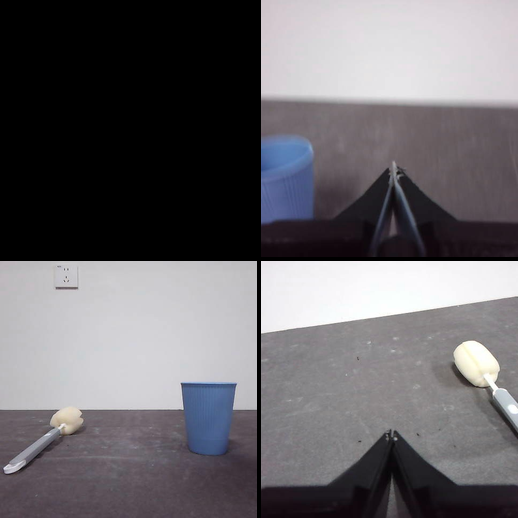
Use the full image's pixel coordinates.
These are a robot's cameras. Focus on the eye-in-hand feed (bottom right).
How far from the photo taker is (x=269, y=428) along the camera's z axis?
1.107 feet

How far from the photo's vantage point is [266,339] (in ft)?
2.17

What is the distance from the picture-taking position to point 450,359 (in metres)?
0.46

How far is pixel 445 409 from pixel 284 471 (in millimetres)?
212

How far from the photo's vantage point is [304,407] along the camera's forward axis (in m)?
0.37

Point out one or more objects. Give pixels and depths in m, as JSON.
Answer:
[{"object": "brush", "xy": [503, 399], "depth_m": 0.304}]

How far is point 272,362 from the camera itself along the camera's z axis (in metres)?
0.53

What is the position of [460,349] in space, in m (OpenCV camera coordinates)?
(0.111, -0.063, 0.381)

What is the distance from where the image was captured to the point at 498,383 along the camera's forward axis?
1.224 ft

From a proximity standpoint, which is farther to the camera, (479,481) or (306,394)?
(306,394)

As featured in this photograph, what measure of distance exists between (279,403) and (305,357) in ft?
0.56

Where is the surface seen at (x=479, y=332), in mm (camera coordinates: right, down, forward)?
(202, -129, 549)

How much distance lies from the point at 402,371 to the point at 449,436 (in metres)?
0.18

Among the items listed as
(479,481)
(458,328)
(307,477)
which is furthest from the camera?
(458,328)

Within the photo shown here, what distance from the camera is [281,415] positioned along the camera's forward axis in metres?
0.36

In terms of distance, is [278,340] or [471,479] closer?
[471,479]

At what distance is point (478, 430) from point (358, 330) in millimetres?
450

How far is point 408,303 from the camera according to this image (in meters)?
0.73
